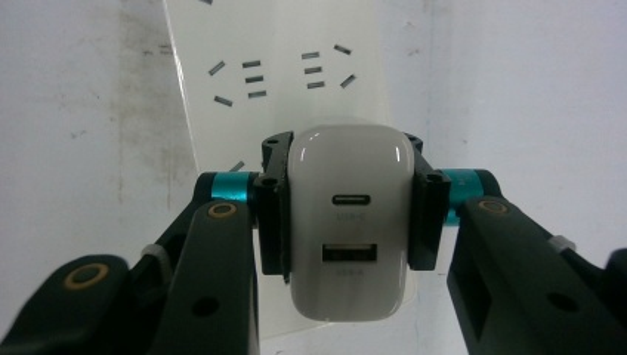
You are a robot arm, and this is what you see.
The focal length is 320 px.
Prompt: what is distance of the surface at (x=297, y=190) to the camera
In centimetres, please. Format: JSON
Response: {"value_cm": 9.2}

Prompt: Camera distance of the surface at (x=153, y=253)? In centimetres, please. Format: JSON
Response: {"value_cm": 7.2}

Prompt: Estimate the distance from the camera to the surface at (x=534, y=99). In centimetres, please. Format: JSON
Response: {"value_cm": 18.2}

Prompt: Of the surface at (x=170, y=272) and the surface at (x=241, y=36), which lies nearer to the camera? Format: JSON
Response: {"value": "surface at (x=170, y=272)"}

